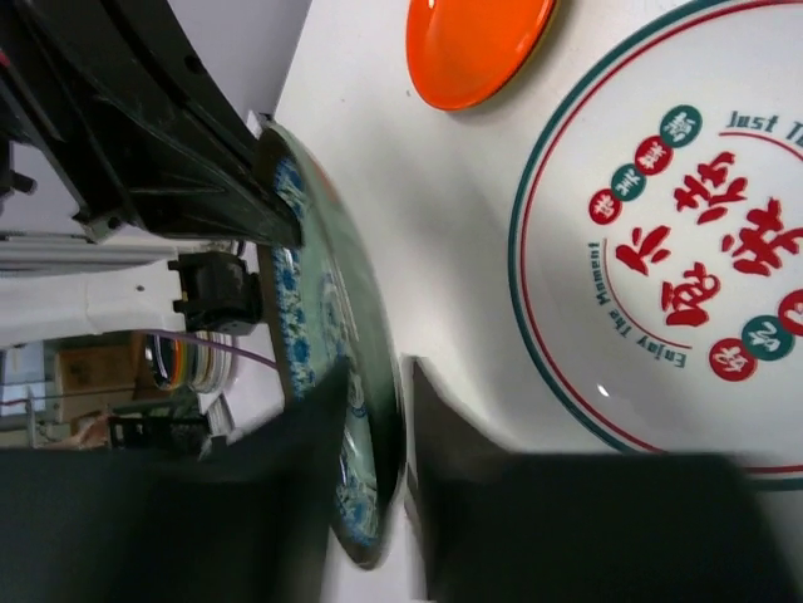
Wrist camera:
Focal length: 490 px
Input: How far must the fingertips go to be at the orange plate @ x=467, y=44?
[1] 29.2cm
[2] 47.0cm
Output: 1
